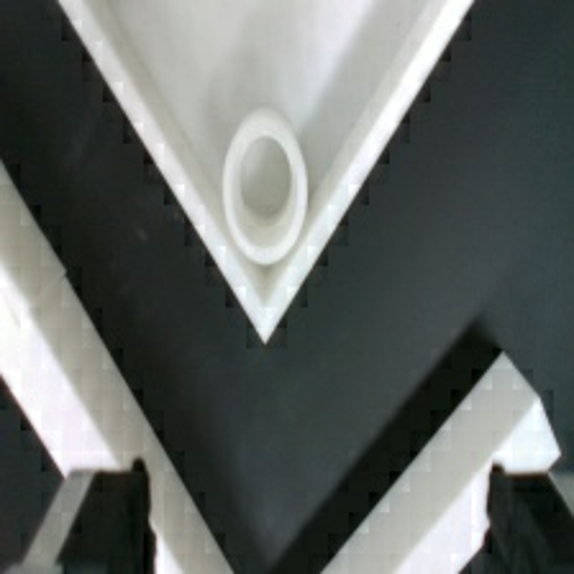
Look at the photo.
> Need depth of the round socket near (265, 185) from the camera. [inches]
7.0in
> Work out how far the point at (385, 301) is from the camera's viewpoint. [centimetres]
19.3cm
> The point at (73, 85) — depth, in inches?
6.7in
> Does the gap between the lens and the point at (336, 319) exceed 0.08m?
Yes
